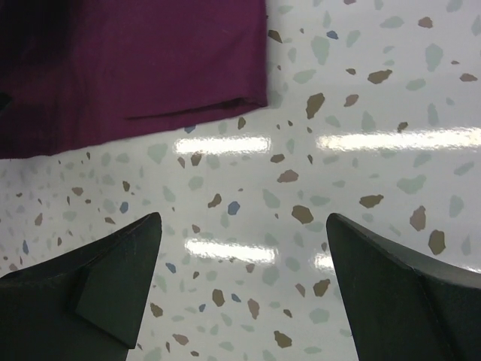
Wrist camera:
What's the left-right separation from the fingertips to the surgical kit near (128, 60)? 12.9 cm to the left
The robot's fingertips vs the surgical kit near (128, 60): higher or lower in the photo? lower
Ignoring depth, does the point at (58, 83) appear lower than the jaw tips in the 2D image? no
